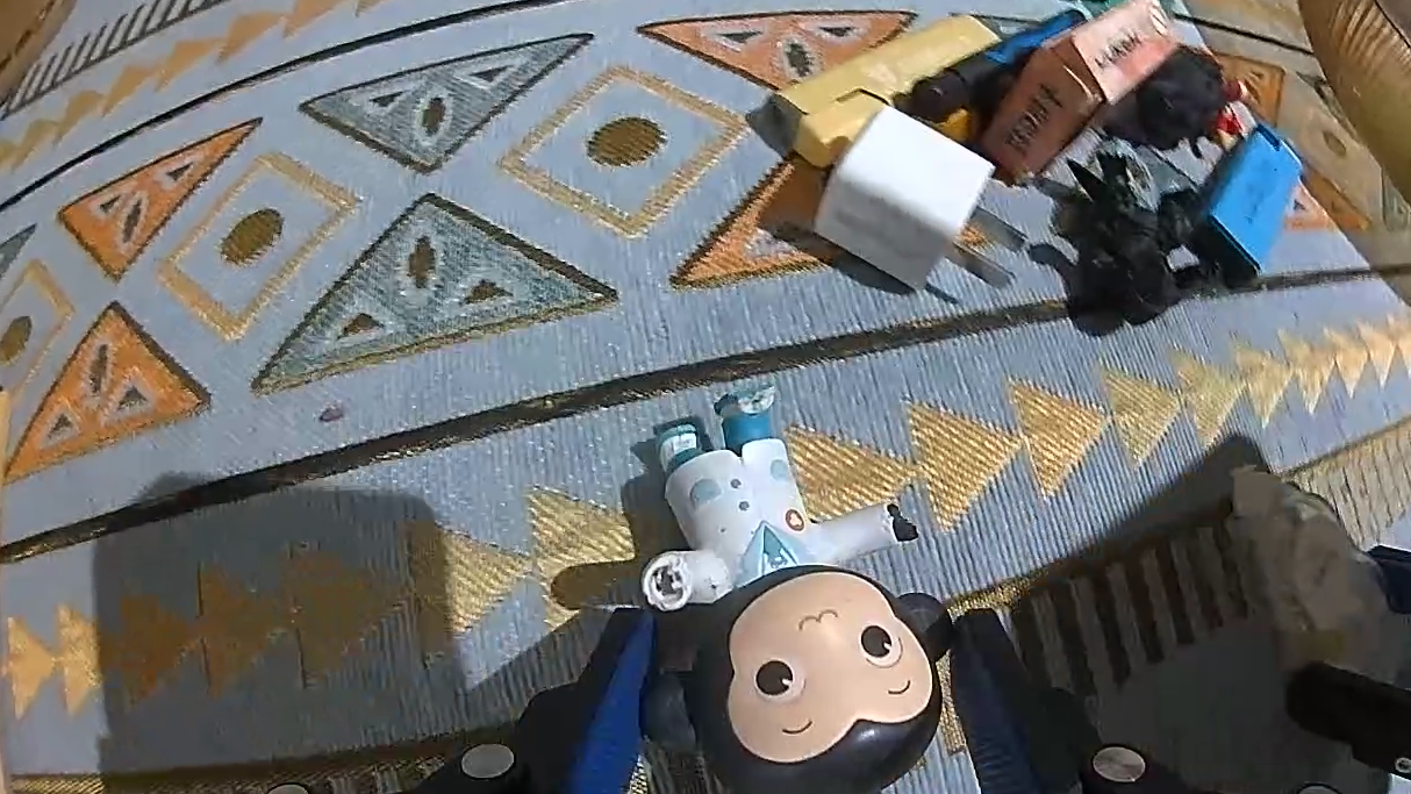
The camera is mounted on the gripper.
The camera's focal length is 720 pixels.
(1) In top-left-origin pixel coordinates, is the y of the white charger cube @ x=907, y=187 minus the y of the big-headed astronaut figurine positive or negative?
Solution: negative
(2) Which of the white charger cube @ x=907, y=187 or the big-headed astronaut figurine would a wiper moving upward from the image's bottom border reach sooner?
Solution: the big-headed astronaut figurine
